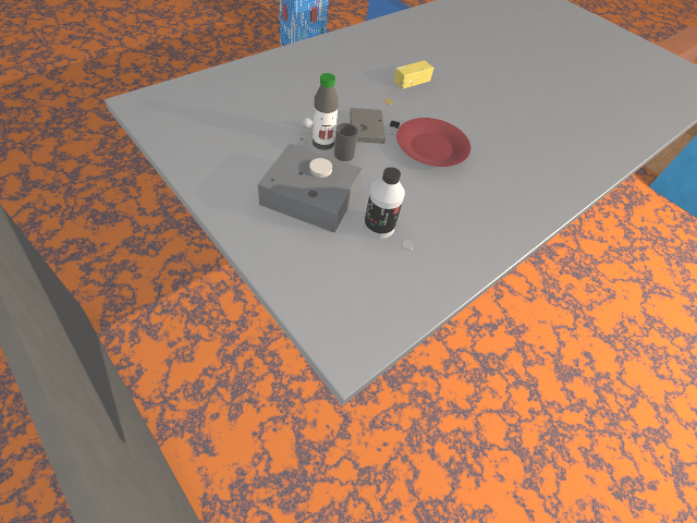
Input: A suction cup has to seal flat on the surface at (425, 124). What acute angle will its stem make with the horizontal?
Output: 66 deg
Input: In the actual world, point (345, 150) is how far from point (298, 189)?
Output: 0.18 metres
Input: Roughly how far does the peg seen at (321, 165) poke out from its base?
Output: 0.01 metres
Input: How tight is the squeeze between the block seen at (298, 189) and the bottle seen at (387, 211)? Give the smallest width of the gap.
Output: 0.04 metres
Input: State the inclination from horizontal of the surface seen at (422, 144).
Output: 0 deg
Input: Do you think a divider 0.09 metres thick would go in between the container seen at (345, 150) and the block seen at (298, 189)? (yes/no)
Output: no
